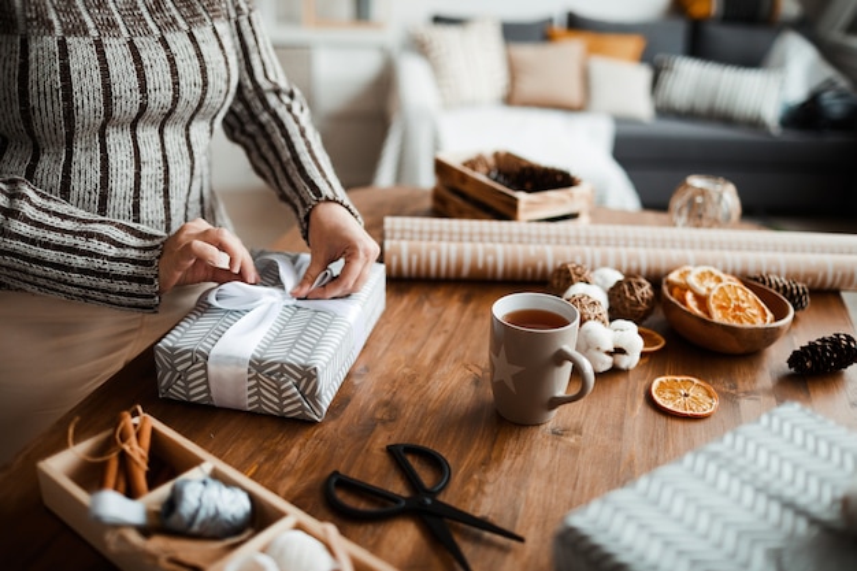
In the real world, how long is the wooden bowl @ (726, 330)?
(a) 0.15 metres
(b) 0.30 metres
(a)
The striped pillow @ (718, 91) — real length?
(a) 1.34 metres
(b) 0.44 metres
(c) 0.77 metres
(d) 0.26 metres
(b)
how far is it the wooden bowl @ (726, 330) to the wooden crate @ (500, 197)
(a) 0.44 metres
(b) 0.31 metres
(c) 0.22 metres
(d) 0.16 metres
(a)
